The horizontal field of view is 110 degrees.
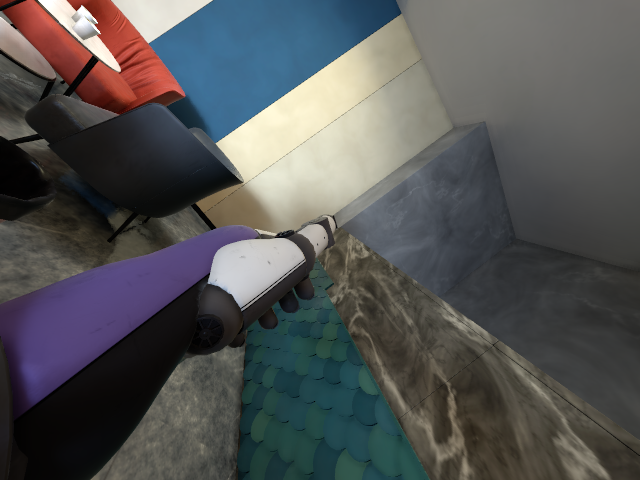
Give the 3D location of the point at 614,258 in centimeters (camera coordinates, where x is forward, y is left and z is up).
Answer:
(225.4, -293.8, -18.5)

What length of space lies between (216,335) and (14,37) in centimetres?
204.2

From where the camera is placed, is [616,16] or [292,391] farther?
[616,16]

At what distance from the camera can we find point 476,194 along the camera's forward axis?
2.765 metres

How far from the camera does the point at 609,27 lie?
144.3 centimetres

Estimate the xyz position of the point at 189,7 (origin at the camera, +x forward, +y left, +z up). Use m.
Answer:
(2.204, 1.273, 2.268)

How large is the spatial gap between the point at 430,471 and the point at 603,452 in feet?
1.351

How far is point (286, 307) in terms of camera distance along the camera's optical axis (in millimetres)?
297

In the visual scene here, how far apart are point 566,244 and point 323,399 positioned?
10.802ft

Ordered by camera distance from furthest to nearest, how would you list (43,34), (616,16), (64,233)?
(616,16)
(43,34)
(64,233)

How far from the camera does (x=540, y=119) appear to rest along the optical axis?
2.060 m

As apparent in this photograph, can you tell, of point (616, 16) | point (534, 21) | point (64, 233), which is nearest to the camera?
point (64, 233)

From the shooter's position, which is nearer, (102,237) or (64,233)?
(64,233)

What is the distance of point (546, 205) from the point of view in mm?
2507

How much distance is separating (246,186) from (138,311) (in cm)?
271.2

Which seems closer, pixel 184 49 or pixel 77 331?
pixel 77 331

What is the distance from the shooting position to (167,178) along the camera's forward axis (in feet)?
3.552

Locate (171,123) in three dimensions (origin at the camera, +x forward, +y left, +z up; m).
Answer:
(0.979, 0.644, 0.505)

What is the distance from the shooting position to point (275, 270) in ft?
0.479

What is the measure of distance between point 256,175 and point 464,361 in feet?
8.110

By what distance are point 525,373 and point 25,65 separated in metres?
2.381

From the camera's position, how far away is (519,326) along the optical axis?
7.647 ft

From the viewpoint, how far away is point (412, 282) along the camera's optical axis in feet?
4.151
